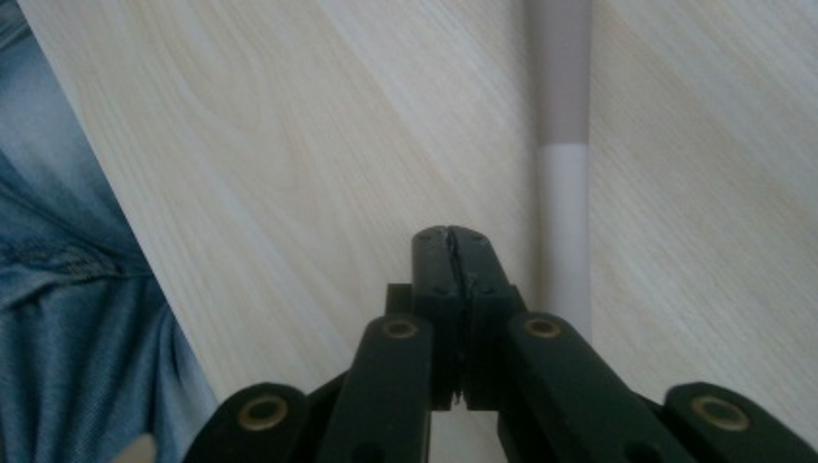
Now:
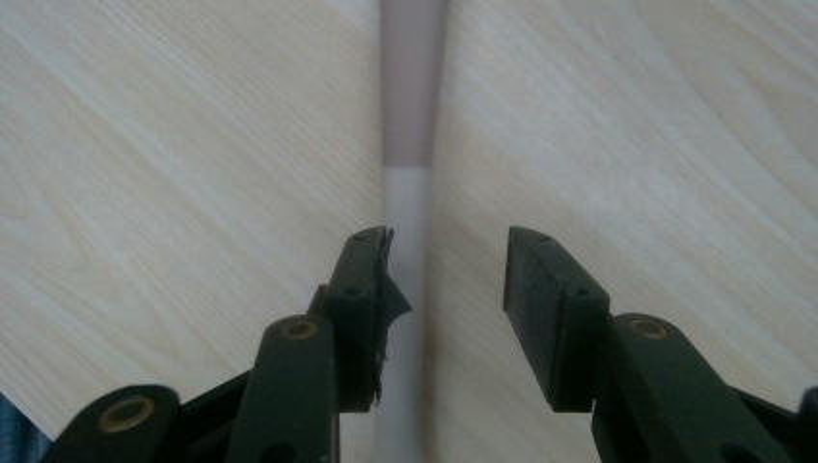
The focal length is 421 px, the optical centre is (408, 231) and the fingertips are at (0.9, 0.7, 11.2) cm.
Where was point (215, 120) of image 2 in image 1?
[466, 78]
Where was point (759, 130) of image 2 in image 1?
out of view
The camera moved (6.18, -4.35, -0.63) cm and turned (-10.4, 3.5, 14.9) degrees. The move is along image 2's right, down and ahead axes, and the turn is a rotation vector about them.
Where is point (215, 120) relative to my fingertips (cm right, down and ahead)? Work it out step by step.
In image 1: (466, 78)
Lens distortion: small
Without the rotation = (466, 78) rotated by (10.4, -3.5, -14.9) degrees = (389, -22)
Shift in x = 389 - 215 = 174 px
Pixels from centre = 389 - 408 = -19 px
Depth = (focal length · move right - pixels from centre · move ahead) / shift = (421 · 6.18 - (-19) · (-0.63)) / 174 = (2601.78 - 11.97) / 174 = 2589.81 / 174 = 14.9 cm
Right of the camera = (x - centre x) · depth / focal length = (215 - 408) · 14.9 / 421 = -6.8 cm
Down from the camera = (y - centre y) · depth / focal length = (120 - 231) · 14.9 / 421 = -3.9 cm
From the fingertips = (right, down, depth) - fingertips = (-6.8, -3.9, 14.9) - (0.9, 0.7, 11.2) = (-7.7, -4.6, 3.7) cm
If I closed now, would that point be between the fingertips? no
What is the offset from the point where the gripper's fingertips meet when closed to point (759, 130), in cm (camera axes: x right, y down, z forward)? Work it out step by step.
In image 1: out of view, so can't triangulate
Estimated depth ≈ 12.4 cm
Right of the camera ≈ 10.5 cm
Down from the camera ≈ -3.0 cm
From the fingertips = (right, down, depth) - fingertips = (10.5, -3.0, 12.4) - (0.9, 0.7, 11.2) = (9.6, -3.7, 1.2) cm
If I closed now, would that point be between the fingertips? no
